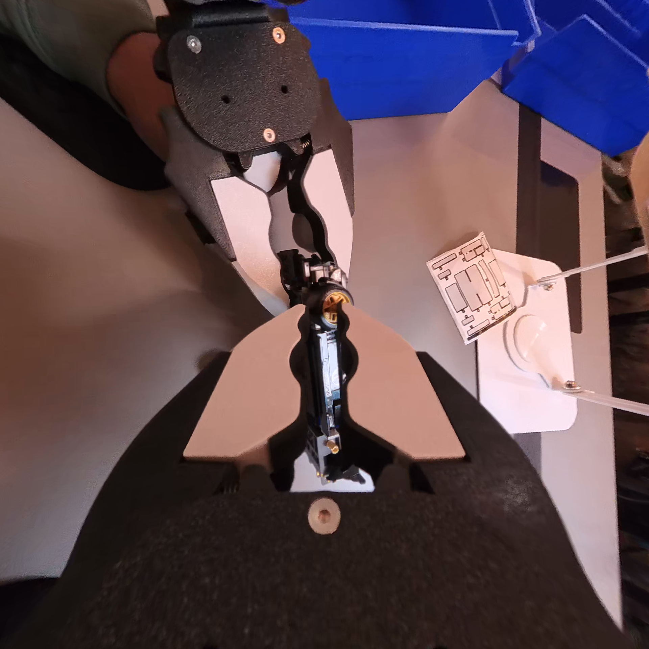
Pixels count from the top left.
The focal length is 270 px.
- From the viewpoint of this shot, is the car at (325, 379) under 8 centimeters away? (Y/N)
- N
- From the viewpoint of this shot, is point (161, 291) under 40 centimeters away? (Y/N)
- Y
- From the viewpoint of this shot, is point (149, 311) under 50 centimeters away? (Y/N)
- Y
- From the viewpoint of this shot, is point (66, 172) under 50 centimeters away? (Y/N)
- Y
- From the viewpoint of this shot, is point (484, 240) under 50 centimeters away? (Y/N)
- Y
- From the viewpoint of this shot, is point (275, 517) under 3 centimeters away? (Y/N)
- N
